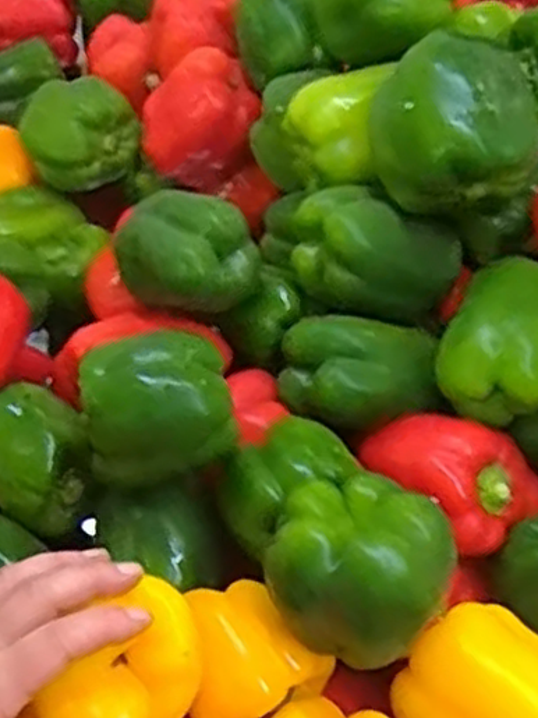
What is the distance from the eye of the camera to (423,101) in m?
0.507

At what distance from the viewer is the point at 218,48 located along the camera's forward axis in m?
0.685

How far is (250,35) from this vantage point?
0.675 meters

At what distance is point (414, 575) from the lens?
1.302 ft

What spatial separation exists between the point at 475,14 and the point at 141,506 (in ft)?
1.252

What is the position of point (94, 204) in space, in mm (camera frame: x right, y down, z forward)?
(-140, -122, 737)

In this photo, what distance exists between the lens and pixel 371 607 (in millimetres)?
401

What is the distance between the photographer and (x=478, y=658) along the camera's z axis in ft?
1.459

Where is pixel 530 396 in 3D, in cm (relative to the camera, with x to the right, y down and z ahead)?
(14.1, 2.2, 50.8)

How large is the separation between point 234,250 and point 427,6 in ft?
0.698

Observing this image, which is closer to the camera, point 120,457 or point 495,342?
point 120,457

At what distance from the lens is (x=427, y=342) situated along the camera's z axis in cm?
54.5

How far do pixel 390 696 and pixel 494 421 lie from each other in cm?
16.5

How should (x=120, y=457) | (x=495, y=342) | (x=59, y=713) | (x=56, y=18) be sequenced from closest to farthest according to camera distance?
(x=59, y=713)
(x=120, y=457)
(x=495, y=342)
(x=56, y=18)

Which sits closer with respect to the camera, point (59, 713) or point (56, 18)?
point (59, 713)

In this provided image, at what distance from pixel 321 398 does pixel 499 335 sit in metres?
0.105

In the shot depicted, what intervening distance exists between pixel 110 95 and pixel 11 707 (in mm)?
474

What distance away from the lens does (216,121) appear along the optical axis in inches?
27.24

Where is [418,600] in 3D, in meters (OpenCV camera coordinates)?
(0.065, 0.106, 0.399)

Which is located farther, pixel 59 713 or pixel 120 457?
pixel 120 457

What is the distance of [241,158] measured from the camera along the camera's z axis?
2.386 feet

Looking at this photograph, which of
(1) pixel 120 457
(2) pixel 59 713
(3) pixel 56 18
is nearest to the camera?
(2) pixel 59 713

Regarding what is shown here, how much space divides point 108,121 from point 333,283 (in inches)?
10.10
